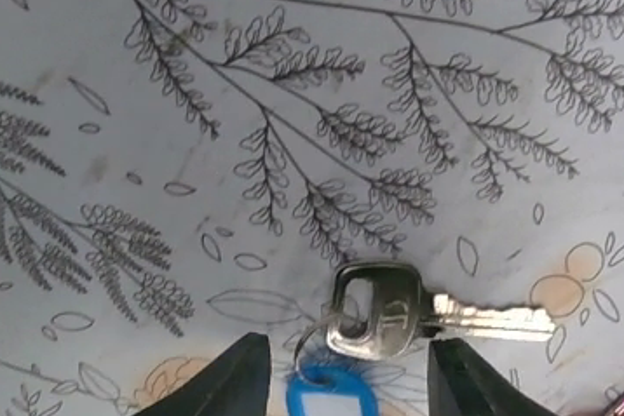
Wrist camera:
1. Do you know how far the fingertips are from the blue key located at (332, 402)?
1.5 centimeters.
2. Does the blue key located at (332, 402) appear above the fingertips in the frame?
No.
